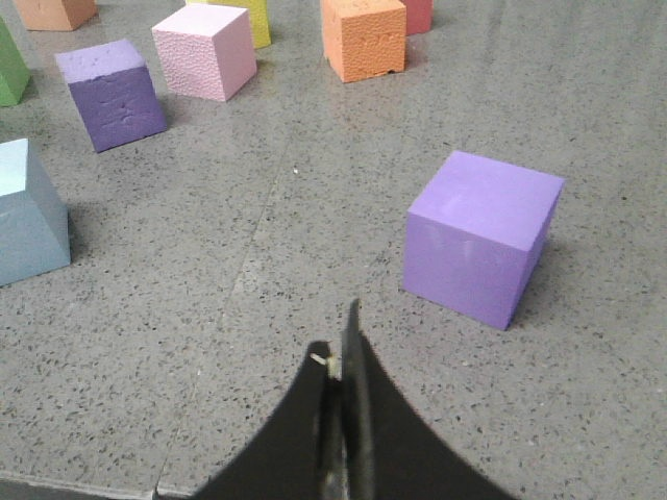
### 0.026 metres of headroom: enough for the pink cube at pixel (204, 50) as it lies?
No.

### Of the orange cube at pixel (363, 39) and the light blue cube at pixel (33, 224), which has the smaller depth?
The light blue cube.

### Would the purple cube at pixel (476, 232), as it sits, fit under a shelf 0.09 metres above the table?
Yes.

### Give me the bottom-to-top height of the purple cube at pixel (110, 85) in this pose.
0.059 metres.

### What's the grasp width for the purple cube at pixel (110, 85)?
0.057 metres.

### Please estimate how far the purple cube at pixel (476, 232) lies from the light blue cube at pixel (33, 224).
0.245 metres.

